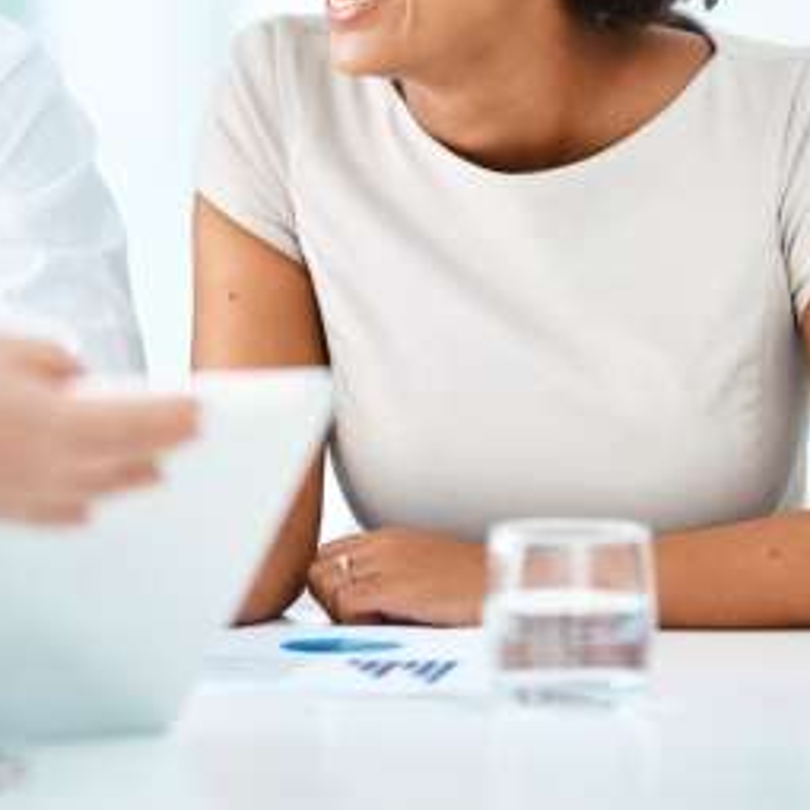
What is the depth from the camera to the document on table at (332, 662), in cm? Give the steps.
Edge pixels: (214, 655), (485, 664)
True span parallel to the image plane ≈ 13.3 cm
Span in pixels = √((485 - 214)² + (664 - 655)²) = 271 px
Focal length ≈ 5760 px
Depth = focal length × true span / span in pixels = 5760 × 13.3 / 271 = 282.7 cm
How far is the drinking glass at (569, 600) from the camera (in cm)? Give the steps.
Edge pixels: (569, 519), (569, 704)
True span parallel to the image plane ≈ 8.6 cm
Span in pixels = 704 - 519 = 185 px
Depth = focal length × true span / span in pixels = 5760 × 8.6 / 185 = 267.8 cm
